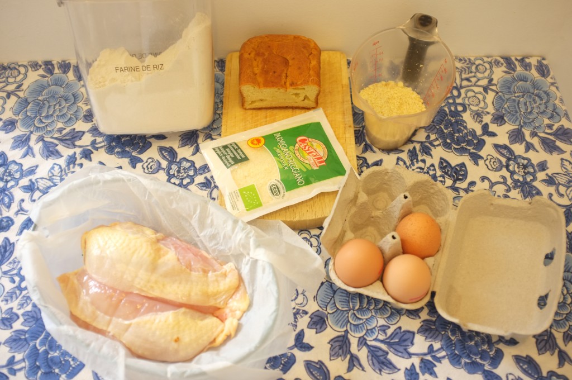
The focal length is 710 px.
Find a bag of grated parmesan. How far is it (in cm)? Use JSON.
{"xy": [276, 164], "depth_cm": 78.7}
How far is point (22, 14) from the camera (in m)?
0.818
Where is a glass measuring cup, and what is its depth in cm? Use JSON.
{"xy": [406, 67], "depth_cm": 83.1}
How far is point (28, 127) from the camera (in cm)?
83.3
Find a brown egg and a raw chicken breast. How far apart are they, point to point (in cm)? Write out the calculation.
Brown egg: pixel (358, 262), depth ~ 67.4 cm
Raw chicken breast: pixel (142, 319), depth ~ 64.2 cm
Offset across the image ~ 20.4 cm
Depth offset = 67.4 - 64.2 = 3.2 cm
Distance = sqrt(offset across the image**2 + depth offset**2) = sqrt(20.4**2 + 3.2**2) = 20.6 cm
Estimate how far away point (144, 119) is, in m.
0.775
